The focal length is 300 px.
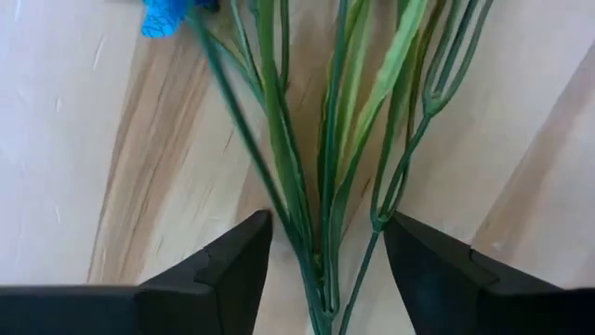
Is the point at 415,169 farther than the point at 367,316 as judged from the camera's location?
No

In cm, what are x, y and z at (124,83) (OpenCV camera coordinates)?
(-4.7, -2.3, 7.9)

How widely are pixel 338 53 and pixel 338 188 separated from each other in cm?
3.9

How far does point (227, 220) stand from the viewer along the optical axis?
3.70 inches

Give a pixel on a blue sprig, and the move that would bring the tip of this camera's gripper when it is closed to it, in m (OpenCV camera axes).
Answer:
(325, 186), offset (-0.002, -0.014, -0.015)

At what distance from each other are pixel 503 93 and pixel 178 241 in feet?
0.343

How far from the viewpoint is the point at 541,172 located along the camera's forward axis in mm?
91

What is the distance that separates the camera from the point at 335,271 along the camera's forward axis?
0.102m

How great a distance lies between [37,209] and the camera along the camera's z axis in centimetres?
9.4

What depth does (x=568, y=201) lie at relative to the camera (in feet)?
0.311

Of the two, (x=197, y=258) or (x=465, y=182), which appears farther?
(x=465, y=182)

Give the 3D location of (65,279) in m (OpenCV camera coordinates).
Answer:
(-0.081, 0.038, 0.102)

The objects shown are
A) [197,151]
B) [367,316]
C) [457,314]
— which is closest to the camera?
[457,314]

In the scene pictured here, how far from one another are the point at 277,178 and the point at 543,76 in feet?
0.261

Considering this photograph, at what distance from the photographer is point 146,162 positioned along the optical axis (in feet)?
0.284

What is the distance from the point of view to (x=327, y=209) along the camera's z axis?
0.315 ft

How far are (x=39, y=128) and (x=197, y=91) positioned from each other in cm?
4.9

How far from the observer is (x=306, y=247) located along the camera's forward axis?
99mm
